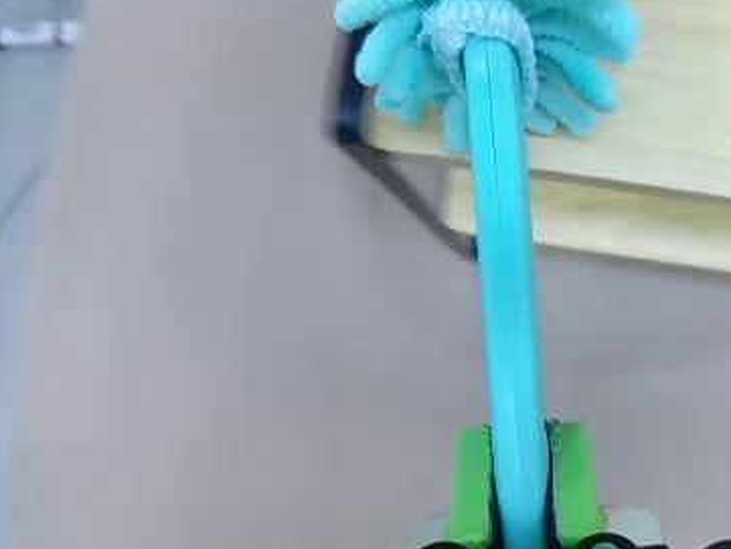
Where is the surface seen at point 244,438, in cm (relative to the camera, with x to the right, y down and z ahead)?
(-10.0, 13.1, 58.0)

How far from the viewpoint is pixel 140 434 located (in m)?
0.60

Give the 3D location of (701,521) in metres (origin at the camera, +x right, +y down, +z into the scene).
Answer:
(0.246, 0.188, 0.488)

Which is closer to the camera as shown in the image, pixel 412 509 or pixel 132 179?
pixel 412 509

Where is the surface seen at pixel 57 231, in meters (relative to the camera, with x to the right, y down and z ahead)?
(-0.285, -0.037, 0.639)

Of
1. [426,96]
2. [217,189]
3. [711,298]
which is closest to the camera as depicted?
[426,96]

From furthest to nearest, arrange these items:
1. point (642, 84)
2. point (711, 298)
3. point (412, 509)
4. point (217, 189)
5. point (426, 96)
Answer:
point (217, 189)
point (412, 509)
point (711, 298)
point (642, 84)
point (426, 96)

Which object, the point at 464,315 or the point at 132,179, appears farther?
the point at 132,179

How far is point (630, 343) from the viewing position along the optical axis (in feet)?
1.69

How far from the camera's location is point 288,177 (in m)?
0.59

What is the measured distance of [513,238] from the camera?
0.12 m

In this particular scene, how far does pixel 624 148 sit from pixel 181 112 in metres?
0.49

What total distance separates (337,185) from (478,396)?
0.20 metres

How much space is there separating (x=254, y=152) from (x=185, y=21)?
0.485 feet

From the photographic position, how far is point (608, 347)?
20.37 inches

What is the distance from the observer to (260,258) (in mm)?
588

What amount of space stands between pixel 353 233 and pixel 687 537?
0.35m

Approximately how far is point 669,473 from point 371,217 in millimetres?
298

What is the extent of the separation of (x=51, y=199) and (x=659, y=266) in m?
0.53

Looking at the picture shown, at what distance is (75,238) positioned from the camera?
2.078 feet

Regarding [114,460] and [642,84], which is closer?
[642,84]

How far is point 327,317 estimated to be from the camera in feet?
1.87

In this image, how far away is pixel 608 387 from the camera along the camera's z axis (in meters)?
0.52
